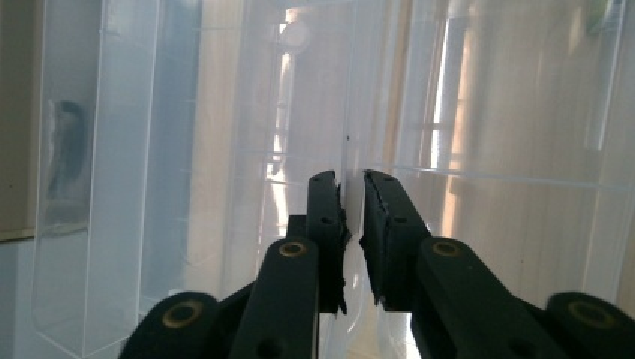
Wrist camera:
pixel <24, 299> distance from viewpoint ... 1001 mm
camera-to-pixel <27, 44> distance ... 985 mm
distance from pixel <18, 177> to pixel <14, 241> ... 196 mm
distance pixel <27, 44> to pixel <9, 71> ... 101 mm
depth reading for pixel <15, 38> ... 962 mm
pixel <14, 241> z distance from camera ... 979 mm
